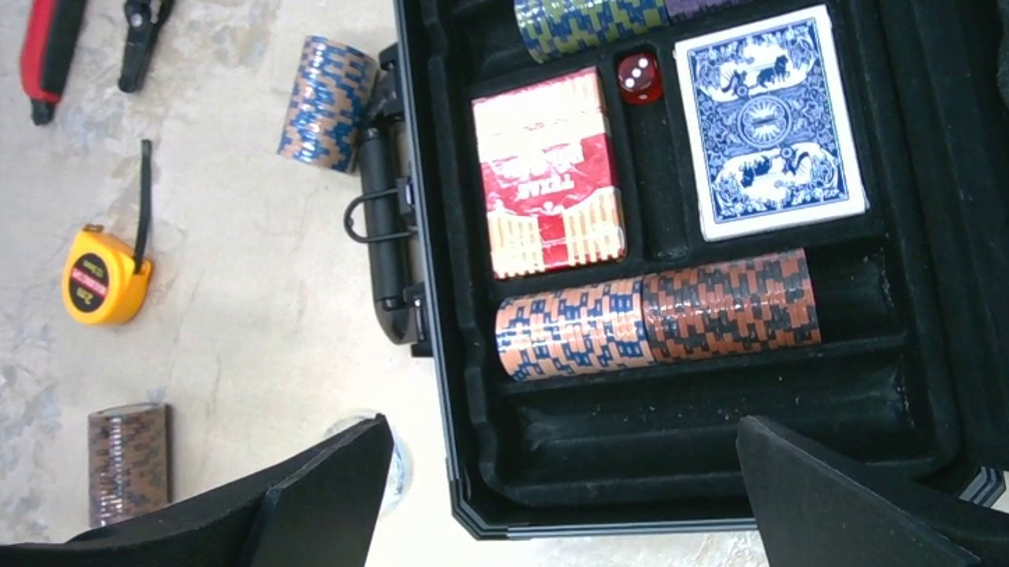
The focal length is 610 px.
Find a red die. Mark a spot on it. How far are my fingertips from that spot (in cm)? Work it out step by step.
Where the fingertips would meet: at (563, 423), depth ≈ 14.6 cm
Red die: at (638, 71), depth ≈ 27.8 cm
Forward = object depth - fingertip depth = 27.8 - 14.6 = 13.2 cm
Right of the fingertips ≈ 3.2 cm
Down from the fingertips ≈ -12.9 cm
Distance = sqrt(forward^2 + right^2 + down^2) = sqrt(13.2^2 + 3.2^2 + (-12.9)^2) = 18.7 cm
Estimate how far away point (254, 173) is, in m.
0.384
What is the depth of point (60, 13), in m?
0.432
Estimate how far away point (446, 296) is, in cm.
28.2
